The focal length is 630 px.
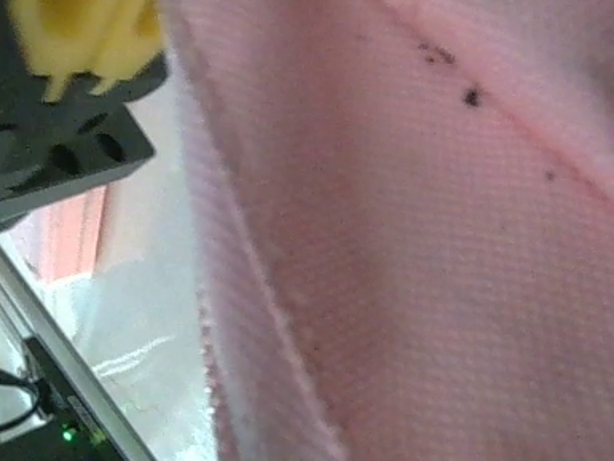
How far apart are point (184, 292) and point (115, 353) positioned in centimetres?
10.8

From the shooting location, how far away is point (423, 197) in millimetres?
80

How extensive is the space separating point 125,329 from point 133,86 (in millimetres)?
233

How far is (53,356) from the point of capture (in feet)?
1.40

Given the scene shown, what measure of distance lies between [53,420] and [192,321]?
226mm

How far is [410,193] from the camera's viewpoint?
0.08 metres

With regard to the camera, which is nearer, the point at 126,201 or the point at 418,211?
the point at 418,211

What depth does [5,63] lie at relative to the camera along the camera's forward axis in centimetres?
6.3

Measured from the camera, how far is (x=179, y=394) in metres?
0.27

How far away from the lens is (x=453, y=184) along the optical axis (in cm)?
8.1

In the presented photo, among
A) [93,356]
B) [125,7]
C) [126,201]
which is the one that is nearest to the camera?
[125,7]

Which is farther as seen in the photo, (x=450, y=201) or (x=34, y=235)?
(x=34, y=235)

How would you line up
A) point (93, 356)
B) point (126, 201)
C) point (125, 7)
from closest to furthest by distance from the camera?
point (125, 7) < point (126, 201) < point (93, 356)

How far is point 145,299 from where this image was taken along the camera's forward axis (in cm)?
26.8

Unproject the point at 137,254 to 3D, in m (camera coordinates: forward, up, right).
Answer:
(0.261, -0.010, -0.072)

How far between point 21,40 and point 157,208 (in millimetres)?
174

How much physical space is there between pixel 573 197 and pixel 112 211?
0.22 metres

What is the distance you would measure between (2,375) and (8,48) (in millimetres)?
435

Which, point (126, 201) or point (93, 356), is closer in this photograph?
point (126, 201)

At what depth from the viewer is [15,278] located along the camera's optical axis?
45.1cm

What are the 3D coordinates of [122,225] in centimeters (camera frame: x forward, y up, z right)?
(26.5, 0.2, -8.0)

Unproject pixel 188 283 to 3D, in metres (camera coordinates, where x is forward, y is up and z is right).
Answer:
(0.232, -0.020, -0.044)

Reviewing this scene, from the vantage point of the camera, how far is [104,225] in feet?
0.92
